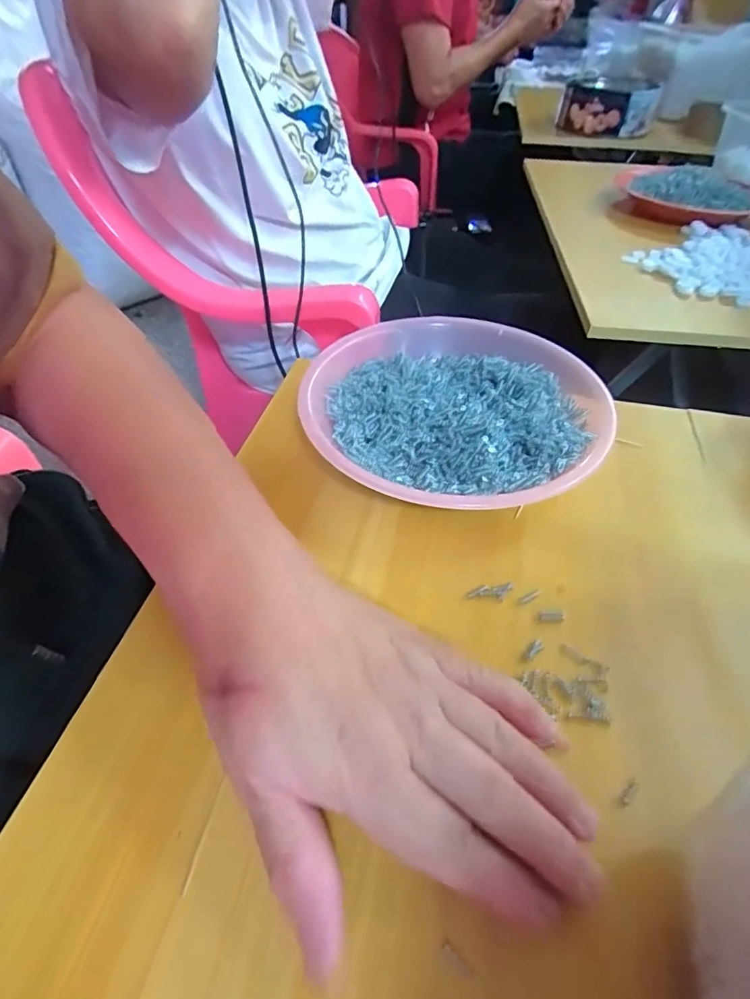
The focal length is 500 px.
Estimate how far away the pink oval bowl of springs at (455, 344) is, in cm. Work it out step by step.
Opposite edges: (298, 414), (616, 414)
Real size ≈ 20.8 cm
Apparent size = 616 - 298 = 318 px
Distance from the camera = focal length * real size / apparent size = 500 * 20.8 / 318 = 32.7 cm
